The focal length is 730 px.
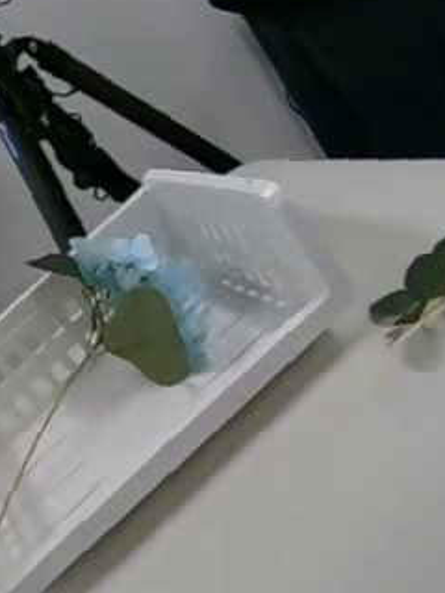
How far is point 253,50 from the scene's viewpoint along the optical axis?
2.51 m

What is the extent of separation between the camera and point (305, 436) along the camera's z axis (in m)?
0.50

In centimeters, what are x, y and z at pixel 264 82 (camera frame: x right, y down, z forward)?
(13.1, -70.8, 255.4)

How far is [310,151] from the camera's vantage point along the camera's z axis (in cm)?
269.6

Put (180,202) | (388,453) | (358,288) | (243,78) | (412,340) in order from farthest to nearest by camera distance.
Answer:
(243,78) → (180,202) → (358,288) → (412,340) → (388,453)

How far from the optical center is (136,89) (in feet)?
7.70

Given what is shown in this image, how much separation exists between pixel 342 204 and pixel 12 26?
1.72 m

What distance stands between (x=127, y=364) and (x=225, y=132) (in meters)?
1.93

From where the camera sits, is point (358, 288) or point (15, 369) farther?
point (15, 369)

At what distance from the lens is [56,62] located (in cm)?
114.8

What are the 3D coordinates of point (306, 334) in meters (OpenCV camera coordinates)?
(0.060, 0.028, 0.537)

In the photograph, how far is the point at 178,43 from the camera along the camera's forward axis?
2.38m

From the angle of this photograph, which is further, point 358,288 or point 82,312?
point 82,312

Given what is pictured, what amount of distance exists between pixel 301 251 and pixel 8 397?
345 mm

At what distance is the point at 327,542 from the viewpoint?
416 mm

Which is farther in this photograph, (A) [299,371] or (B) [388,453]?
(A) [299,371]

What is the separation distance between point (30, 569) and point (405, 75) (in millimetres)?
920

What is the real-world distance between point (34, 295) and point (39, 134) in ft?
1.39

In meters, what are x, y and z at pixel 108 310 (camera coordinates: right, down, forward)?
(-0.103, 0.013, 0.656)

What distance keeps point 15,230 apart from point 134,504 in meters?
1.83

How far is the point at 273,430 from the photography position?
521mm

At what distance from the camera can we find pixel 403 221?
25.46 inches

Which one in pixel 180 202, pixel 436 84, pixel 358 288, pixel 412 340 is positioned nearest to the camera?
pixel 412 340
